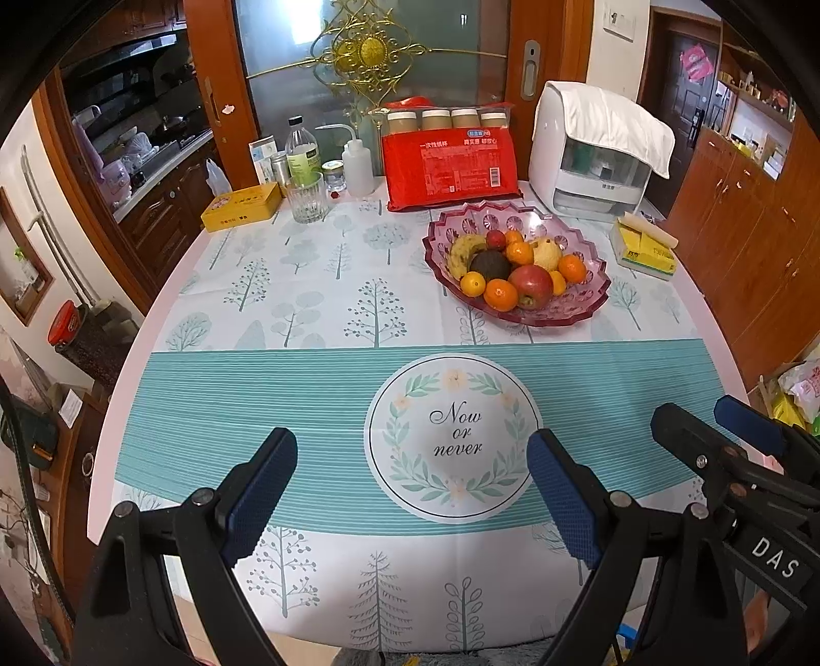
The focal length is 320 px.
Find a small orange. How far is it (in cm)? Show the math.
Pixel: (499, 294)
Endpoints: (485, 289), (518, 301)
Apparent size = √((518 − 485)² + (301 − 289)²) = 35 px
True size ≈ 4.4 cm
Depth = focal length × true size ÷ apparent size = 320 × 4.4 ÷ 35 = 40.2 cm
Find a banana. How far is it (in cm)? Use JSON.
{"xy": [468, 244], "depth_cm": 43.4}
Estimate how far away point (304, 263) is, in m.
0.512
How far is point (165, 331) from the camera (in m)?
0.441
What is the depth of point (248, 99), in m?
0.503
